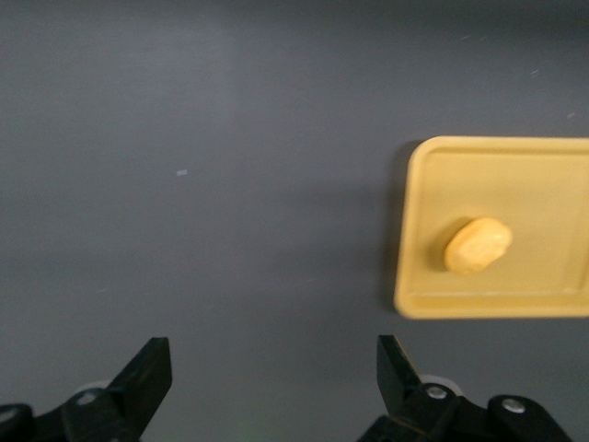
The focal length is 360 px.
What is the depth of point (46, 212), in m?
0.488
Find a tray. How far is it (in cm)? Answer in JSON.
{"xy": [515, 175], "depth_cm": 49.8}
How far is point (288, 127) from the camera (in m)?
0.469
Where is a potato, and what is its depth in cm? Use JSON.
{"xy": [477, 244], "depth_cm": 47.5}
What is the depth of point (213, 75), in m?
0.447
